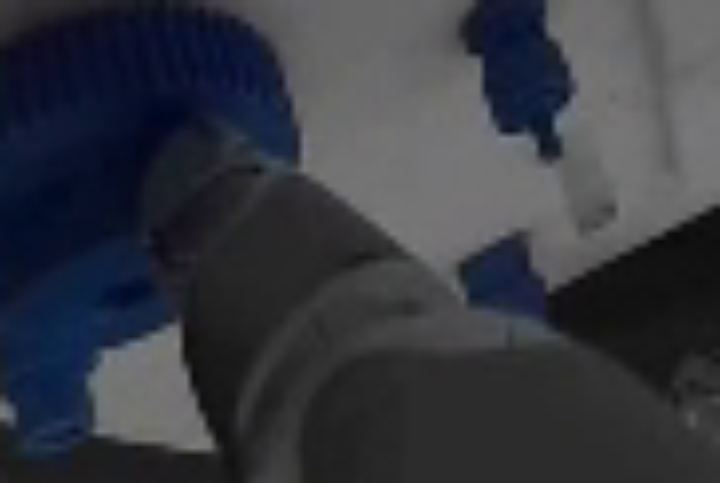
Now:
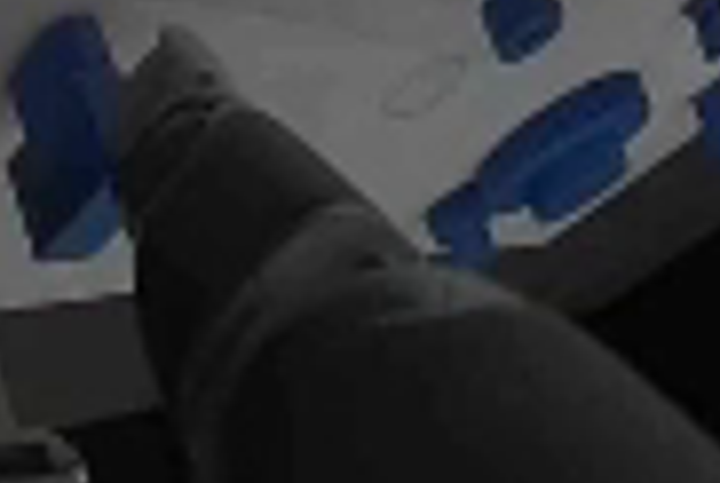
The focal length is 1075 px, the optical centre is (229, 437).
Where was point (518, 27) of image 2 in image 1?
moved
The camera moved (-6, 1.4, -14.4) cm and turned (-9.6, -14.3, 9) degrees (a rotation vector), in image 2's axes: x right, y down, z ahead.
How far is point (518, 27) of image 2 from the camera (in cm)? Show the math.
In image 1: it moved, so can't triangulate
Depth by eye ≈ 18.4 cm
